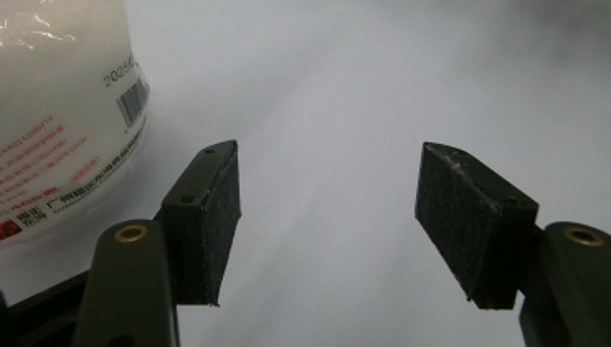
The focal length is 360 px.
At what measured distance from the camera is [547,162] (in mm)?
239

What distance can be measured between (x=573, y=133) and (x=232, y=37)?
0.802 feet

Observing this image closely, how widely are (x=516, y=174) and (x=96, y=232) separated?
240 millimetres

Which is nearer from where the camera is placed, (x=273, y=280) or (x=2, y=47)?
(x=2, y=47)

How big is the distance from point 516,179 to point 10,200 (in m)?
0.258

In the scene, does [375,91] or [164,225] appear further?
[375,91]

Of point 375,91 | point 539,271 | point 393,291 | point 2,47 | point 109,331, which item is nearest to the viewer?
point 109,331

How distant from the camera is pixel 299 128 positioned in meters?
0.211

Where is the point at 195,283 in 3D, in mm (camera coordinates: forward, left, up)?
(74, 23, -23)

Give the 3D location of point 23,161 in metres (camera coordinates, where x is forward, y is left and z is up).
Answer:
(0.114, 0.093, 0.004)

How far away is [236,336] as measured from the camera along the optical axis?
0.157 m

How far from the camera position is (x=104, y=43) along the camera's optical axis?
0.118 meters

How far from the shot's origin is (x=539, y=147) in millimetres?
242

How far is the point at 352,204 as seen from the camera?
0.647 feet

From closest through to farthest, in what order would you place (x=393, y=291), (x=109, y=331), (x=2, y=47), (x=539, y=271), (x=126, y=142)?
(x=109, y=331) < (x=539, y=271) < (x=2, y=47) < (x=126, y=142) < (x=393, y=291)

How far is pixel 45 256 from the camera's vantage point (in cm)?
15.4

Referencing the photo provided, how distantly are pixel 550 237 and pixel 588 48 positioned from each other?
317 millimetres

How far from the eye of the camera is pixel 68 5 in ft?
0.356

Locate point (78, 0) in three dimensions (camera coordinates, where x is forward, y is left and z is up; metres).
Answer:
(0.111, 0.074, 0.056)

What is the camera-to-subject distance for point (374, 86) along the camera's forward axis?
0.773 ft

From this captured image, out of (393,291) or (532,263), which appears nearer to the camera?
(532,263)

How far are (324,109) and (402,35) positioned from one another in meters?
0.096

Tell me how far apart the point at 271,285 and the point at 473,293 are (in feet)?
0.353
